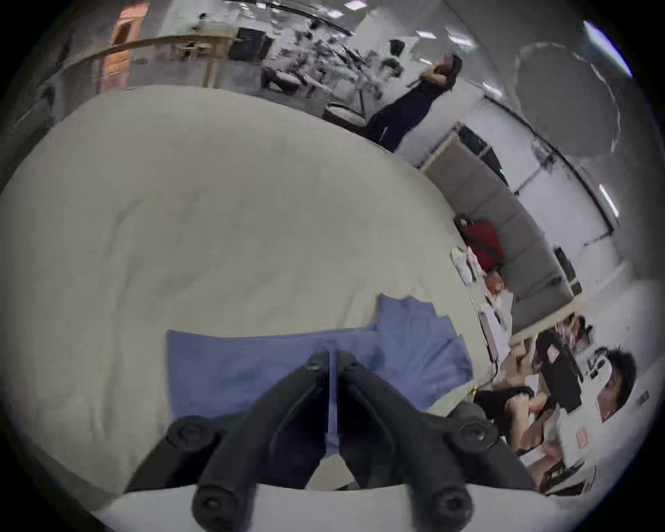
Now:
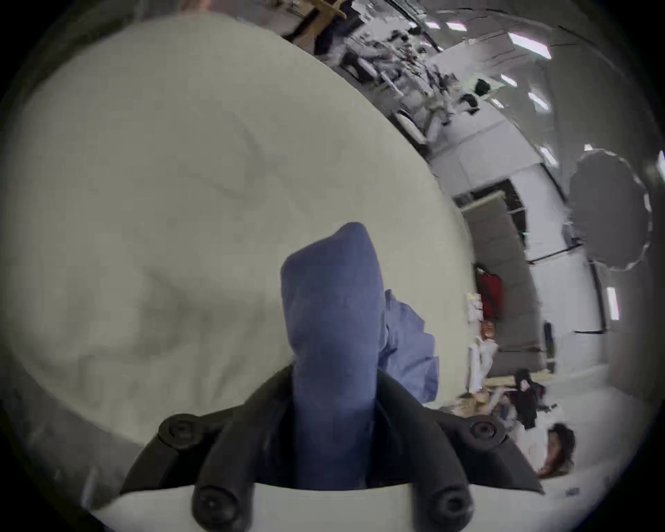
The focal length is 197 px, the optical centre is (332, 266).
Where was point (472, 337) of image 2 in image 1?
[481, 298]
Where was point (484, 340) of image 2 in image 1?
[495, 295]
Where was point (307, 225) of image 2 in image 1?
[160, 255]
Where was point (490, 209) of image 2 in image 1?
[450, 154]
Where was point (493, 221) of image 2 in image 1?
[457, 164]
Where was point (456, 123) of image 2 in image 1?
[387, 91]
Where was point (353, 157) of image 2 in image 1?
[235, 158]
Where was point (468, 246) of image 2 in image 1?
[441, 203]
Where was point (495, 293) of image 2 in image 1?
[489, 239]
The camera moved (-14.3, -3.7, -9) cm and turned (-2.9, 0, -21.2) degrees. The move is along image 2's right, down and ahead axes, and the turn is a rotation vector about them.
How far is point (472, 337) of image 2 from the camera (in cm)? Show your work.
Same point in image 1: (481, 298)
Lens distortion: too large to triangulate
Estimated depth ≈ 66.5 cm
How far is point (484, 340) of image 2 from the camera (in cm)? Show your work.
Same point in image 1: (495, 295)
Lens distortion: too large to triangulate
Estimated depth ≈ 76.1 cm
